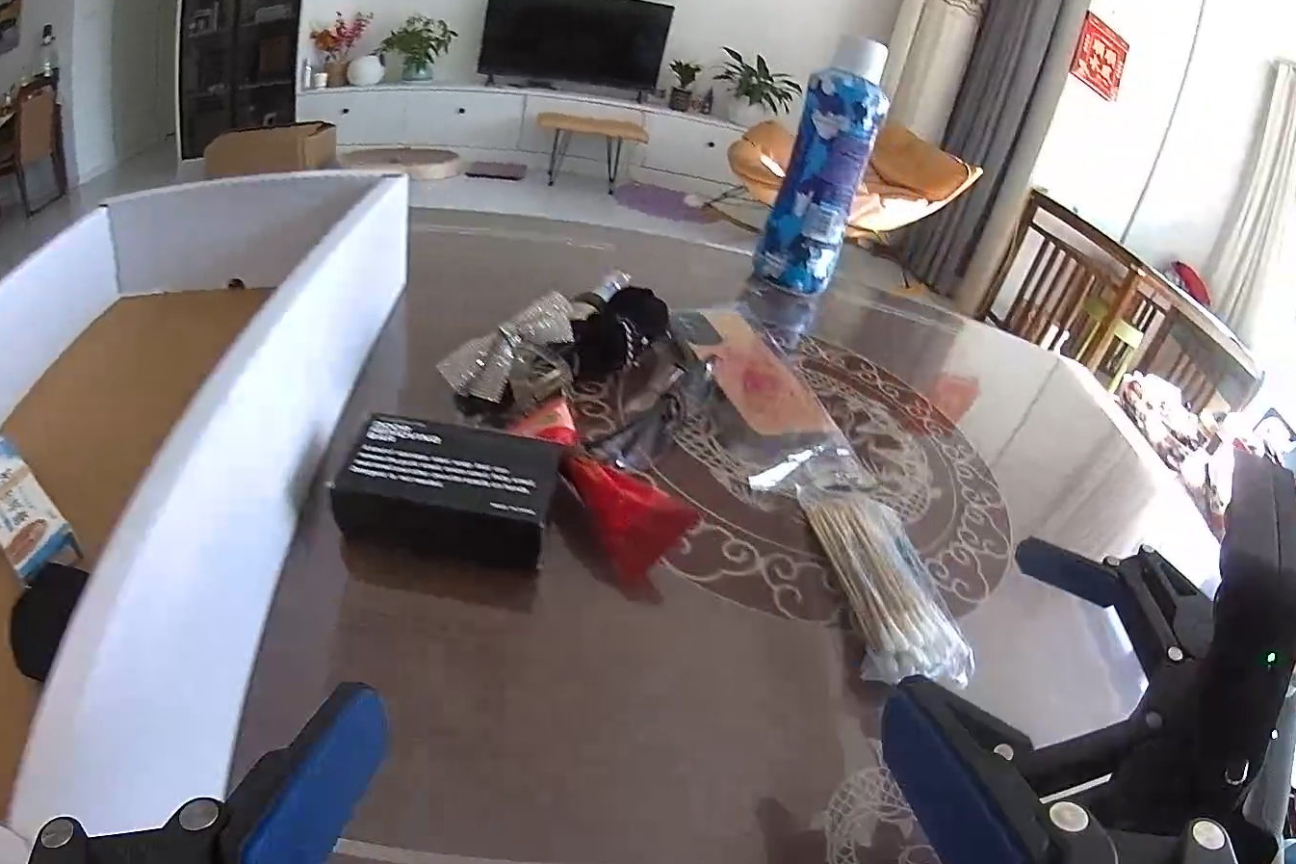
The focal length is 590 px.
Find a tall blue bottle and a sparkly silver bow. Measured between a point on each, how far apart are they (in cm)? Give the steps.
Tall blue bottle: pixel (844, 99), depth ≈ 42.0 cm
Sparkly silver bow: pixel (476, 369), depth ≈ 31.4 cm
Gap in the image plane ≈ 41.5 cm
Depth gap = 42.0 - 31.4 = 10.6 cm
Total distance = sqrt(gap in the image plane^2 + depth gap^2) = sqrt(41.5^2 + 10.6^2) = 42.8 cm
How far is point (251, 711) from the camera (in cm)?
19.3
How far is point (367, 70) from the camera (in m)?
2.057
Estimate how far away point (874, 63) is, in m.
0.401
